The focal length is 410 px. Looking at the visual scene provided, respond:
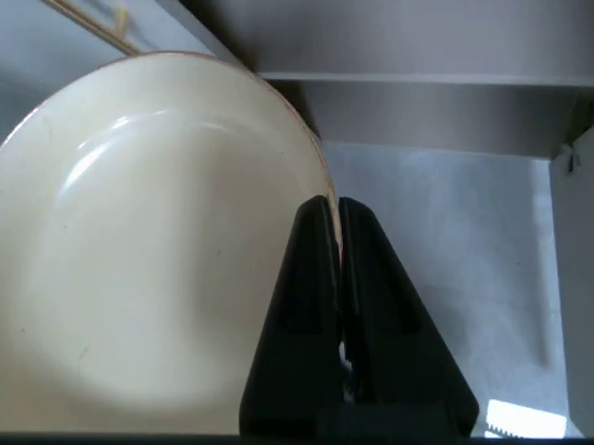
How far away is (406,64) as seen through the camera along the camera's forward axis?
420 mm

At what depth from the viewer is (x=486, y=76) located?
39.5 cm

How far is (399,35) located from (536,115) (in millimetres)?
325

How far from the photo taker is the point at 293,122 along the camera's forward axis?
13.2 centimetres

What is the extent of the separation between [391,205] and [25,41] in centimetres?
63.4

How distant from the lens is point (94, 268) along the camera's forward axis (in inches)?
6.52

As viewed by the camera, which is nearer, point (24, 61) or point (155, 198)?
point (155, 198)

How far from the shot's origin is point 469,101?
649 mm

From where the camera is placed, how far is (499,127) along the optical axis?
0.636m

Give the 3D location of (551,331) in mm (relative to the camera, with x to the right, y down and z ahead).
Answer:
(447, 193, 702)

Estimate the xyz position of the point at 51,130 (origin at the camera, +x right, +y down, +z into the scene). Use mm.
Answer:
(-96, -36, 161)

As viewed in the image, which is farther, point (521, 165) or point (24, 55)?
point (521, 165)

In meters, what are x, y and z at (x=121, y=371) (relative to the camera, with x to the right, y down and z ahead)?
(-0.066, 0.057, 0.155)

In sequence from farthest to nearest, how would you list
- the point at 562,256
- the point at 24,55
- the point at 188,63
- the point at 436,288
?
the point at 436,288 → the point at 562,256 → the point at 24,55 → the point at 188,63

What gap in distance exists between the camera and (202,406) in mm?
147

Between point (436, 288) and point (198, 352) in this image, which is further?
point (436, 288)

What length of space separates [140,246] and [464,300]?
71.5 centimetres

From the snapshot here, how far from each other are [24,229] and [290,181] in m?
0.109

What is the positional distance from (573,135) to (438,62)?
0.807 ft

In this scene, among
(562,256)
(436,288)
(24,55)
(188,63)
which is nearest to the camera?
(188,63)

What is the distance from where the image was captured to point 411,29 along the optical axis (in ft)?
1.381

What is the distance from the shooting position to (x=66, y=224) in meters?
0.168

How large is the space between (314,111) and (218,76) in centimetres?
61.8
